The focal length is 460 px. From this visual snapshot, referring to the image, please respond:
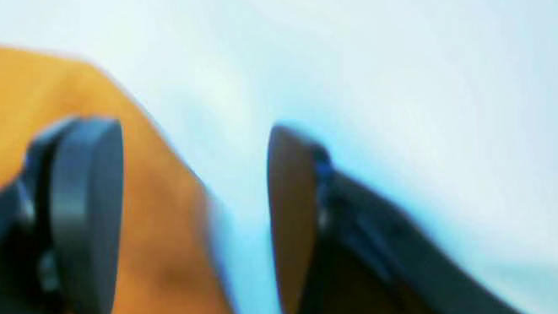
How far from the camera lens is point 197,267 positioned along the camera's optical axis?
0.210 metres

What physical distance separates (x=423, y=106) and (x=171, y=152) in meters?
0.108

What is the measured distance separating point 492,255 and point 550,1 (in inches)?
3.73

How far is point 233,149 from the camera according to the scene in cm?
21.2

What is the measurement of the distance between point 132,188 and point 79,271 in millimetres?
138

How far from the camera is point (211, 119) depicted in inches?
8.44

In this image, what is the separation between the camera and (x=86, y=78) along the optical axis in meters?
0.226

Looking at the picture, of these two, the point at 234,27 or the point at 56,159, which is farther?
the point at 234,27

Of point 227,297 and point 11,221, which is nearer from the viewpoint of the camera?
point 11,221

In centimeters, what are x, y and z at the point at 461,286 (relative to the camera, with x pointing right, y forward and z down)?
(2.5, 6.9, 1.8)

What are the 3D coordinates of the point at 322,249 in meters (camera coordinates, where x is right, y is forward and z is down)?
(0.007, 0.087, 0.017)

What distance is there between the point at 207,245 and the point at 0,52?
0.158 metres

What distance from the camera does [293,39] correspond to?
0.210 m

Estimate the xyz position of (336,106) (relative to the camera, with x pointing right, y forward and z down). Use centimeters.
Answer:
(2.2, 20.5, -2.1)

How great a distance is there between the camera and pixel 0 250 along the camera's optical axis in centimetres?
6.8

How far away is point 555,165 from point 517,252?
1.34 inches

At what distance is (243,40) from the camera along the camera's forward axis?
8.43 inches

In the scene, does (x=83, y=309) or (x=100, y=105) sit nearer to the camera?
(x=83, y=309)

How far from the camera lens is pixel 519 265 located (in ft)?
0.620

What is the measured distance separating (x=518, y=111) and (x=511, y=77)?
1.3 cm

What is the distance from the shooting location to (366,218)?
0.083 metres
